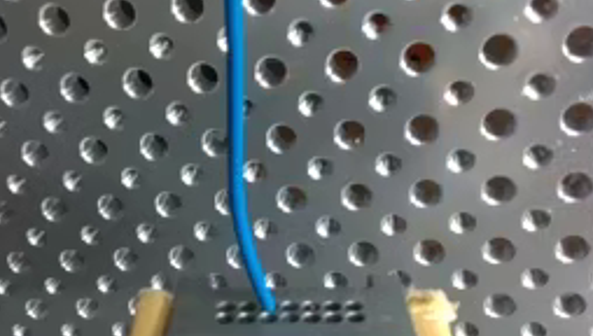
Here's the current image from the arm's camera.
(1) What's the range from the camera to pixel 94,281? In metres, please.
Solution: 0.240 m
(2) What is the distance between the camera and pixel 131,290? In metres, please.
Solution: 0.239 m
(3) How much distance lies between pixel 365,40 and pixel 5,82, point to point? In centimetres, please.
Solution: 10.9 cm
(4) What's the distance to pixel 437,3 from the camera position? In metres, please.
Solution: 0.181 m
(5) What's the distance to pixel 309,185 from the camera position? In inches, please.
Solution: 8.2 in
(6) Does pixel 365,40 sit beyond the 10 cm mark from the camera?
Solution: yes
